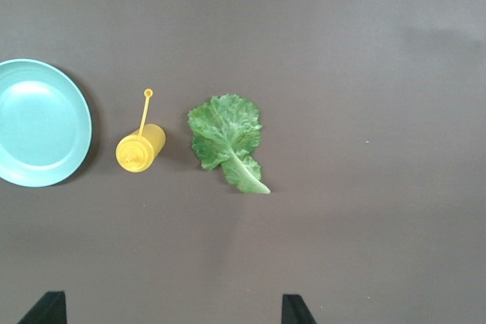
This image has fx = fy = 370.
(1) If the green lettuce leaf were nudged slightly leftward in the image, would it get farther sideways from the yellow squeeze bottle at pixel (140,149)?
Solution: No
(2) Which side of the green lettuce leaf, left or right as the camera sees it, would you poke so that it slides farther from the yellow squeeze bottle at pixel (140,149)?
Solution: Left
